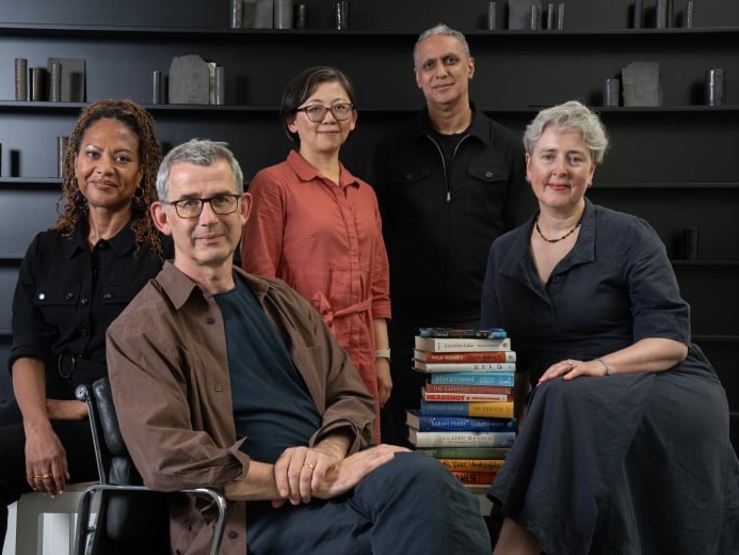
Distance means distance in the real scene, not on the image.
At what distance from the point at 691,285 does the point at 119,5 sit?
149 inches

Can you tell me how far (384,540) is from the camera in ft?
6.32

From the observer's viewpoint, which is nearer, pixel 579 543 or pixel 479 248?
pixel 579 543

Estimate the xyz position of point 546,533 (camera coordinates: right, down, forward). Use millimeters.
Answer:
(442, 638, 2271)

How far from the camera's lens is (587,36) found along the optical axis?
5.25 meters

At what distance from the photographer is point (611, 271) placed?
2.64 m

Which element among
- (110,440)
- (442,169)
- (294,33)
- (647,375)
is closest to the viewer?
(110,440)

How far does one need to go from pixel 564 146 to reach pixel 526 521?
43.1 inches

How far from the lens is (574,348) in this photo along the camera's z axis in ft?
8.75

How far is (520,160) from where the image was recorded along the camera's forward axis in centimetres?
369

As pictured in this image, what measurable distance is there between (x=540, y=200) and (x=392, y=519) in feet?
4.07

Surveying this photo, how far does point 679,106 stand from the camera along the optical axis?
16.8 ft

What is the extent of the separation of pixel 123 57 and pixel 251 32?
862 millimetres

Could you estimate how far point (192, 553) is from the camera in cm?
203

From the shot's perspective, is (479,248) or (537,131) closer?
(537,131)

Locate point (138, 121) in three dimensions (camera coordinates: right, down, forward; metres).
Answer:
(-0.74, -0.50, 2.88)

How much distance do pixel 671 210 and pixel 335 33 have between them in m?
2.23

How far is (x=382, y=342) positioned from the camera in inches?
127

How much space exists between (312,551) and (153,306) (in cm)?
69

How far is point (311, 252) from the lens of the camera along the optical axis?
3.01m

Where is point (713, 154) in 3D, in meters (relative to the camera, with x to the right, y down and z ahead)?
(2.04, -0.73, 5.42)

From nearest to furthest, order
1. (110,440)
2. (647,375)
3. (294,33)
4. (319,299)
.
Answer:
(110,440) → (647,375) → (319,299) → (294,33)
